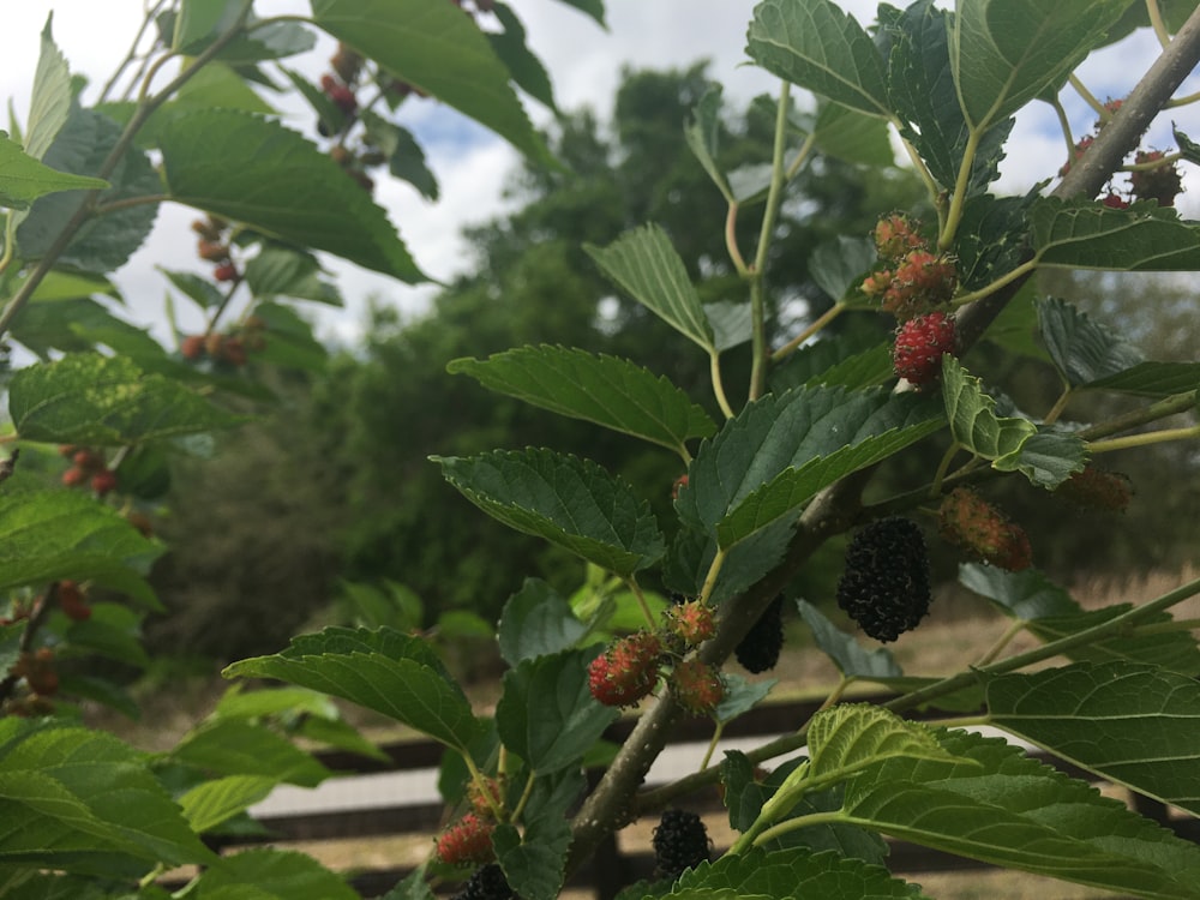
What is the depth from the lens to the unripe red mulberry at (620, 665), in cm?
26.6
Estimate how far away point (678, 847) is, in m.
0.31
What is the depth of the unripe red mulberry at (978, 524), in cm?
26.3
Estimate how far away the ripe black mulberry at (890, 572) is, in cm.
27.1
